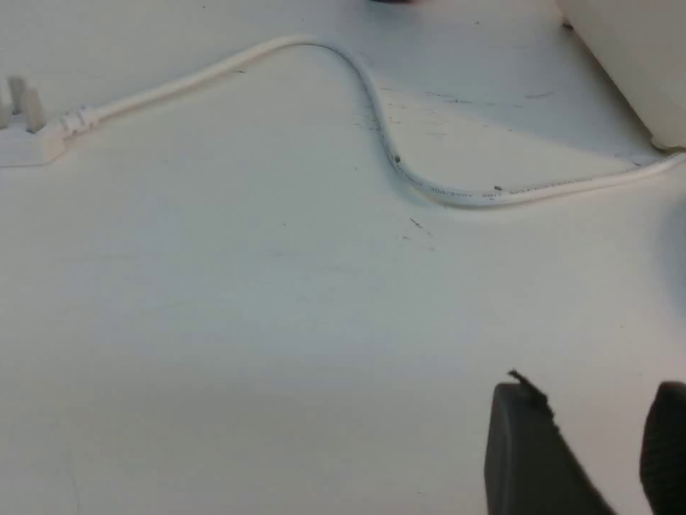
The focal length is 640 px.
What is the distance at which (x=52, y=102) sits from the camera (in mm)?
304

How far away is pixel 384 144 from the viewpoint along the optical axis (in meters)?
0.343

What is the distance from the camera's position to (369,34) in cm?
42.9

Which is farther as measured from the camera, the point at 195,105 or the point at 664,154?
the point at 664,154

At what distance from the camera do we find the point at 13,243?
0.792 feet

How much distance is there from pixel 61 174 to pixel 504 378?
0.655 ft

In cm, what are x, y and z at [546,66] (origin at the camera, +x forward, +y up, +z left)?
(45.6, 13.4, -14.3)

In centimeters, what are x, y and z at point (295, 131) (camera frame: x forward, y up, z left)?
(33.3, 6.5, 2.4)

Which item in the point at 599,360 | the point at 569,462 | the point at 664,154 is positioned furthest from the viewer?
the point at 664,154

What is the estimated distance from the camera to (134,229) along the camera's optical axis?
26.0 centimetres

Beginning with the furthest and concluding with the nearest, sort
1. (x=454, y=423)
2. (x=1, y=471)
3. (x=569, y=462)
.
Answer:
(x=454, y=423), (x=1, y=471), (x=569, y=462)

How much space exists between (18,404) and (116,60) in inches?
8.11

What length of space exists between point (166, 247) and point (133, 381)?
0.208 feet

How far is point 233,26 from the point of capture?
395mm

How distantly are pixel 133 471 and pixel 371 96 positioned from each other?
0.251 metres

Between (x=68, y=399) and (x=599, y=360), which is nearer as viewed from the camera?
(x=68, y=399)

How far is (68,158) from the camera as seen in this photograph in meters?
0.281

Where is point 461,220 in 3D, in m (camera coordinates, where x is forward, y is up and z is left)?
(0.313, 0.018, -0.058)

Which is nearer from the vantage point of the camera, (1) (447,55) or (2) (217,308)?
(2) (217,308)

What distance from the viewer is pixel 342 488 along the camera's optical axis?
0.667ft

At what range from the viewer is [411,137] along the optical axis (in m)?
0.354

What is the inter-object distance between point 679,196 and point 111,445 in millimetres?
329

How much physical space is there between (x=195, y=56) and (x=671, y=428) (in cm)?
32.2
